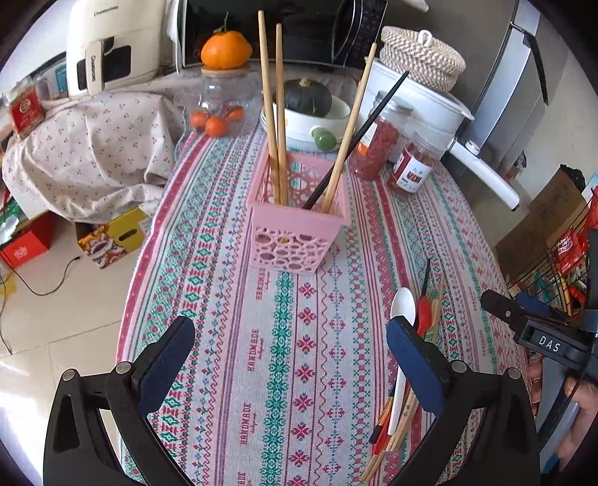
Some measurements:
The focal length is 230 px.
<question>Which is nearer to the camera, would you say: the spot at x=377, y=395 or the spot at x=329, y=158?</question>
<answer>That's the spot at x=377, y=395.</answer>
<question>What is the distance between the camera and the spot at x=371, y=422? Give it in cm. A rough figure will do.</question>
<answer>Maybe 17 cm.</answer>
<question>Work out which of the spot at x=346, y=260 and the spot at x=331, y=126 is closer to the camera.</question>
<answer>I'd say the spot at x=346, y=260.</answer>
<question>Say the depth of the spot at x=300, y=434. Give it in cm. A rough figure will do.</question>
<answer>Looks like 16 cm.</answer>
<question>If I'm looking through this camera, how far away is the spot at x=218, y=304? Give it in cm. A rough figure will do.</question>
<answer>The camera is 21 cm from the spot at x=218, y=304.</answer>
<question>Measure the spot at x=371, y=422 to the spot at x=331, y=126, straight line. Give it in cm. A rough figure will do.</question>
<answer>Close to 39 cm.</answer>
